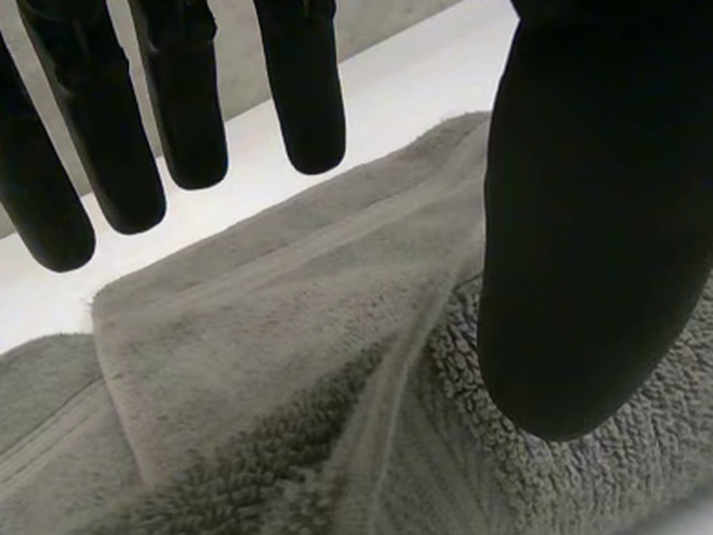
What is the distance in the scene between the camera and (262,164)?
0.62 meters

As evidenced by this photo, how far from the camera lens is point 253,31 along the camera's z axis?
78.8cm

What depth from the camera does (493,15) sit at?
0.88 metres

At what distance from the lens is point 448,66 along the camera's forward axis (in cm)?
75.1

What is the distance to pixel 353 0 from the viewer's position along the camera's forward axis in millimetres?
864

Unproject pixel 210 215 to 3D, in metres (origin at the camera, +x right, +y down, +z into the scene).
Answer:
(-0.112, -0.039, 0.541)

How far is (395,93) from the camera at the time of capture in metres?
0.72

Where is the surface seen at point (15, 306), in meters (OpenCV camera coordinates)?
(-0.258, 0.029, 0.520)

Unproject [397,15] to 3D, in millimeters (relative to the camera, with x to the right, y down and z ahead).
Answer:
(48, -306, 907)

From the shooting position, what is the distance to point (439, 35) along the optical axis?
853 millimetres

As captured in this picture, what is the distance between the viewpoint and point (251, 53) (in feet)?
2.60

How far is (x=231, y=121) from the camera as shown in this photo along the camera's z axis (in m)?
0.78
